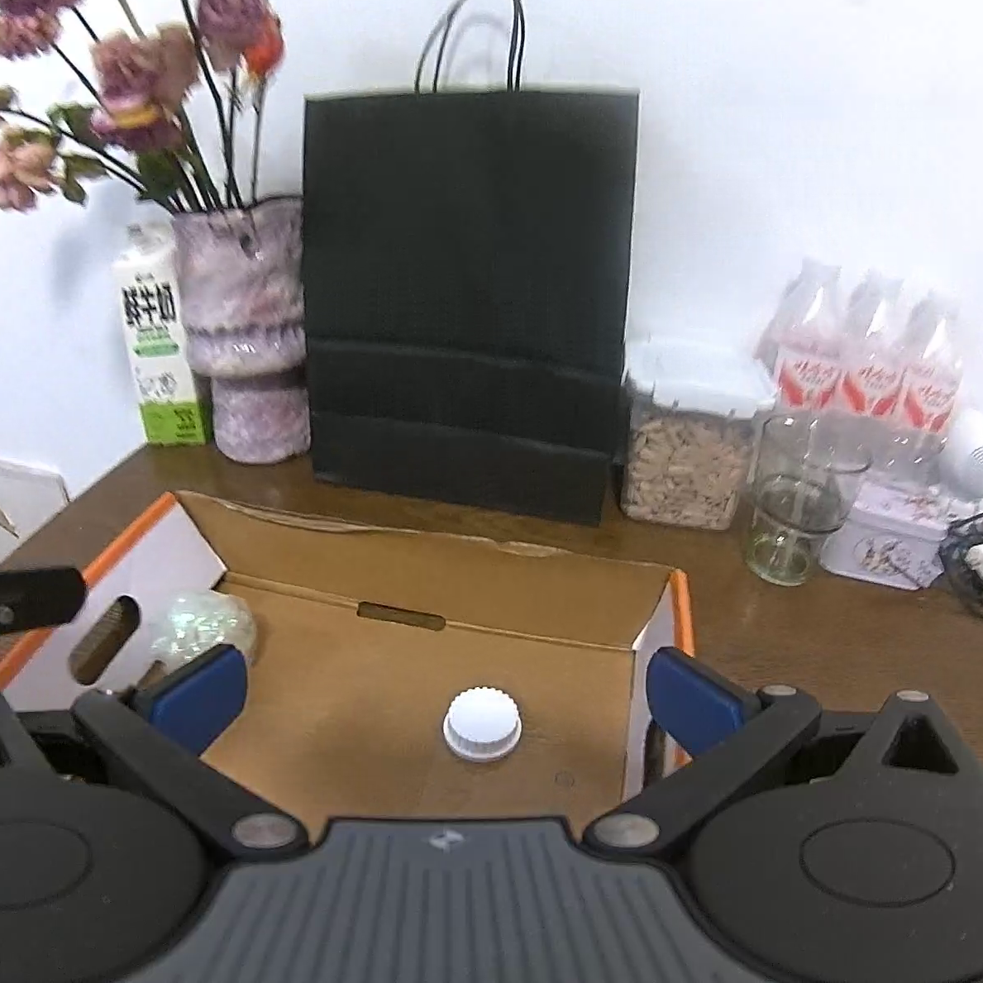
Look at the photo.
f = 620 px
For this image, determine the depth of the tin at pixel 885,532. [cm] 39.1 cm
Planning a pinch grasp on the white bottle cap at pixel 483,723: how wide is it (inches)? 1.7 in
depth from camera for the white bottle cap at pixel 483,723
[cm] 30.6 cm
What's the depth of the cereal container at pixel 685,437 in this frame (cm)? 43.5 cm
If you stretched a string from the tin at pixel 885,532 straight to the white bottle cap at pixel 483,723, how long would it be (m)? 0.345 m
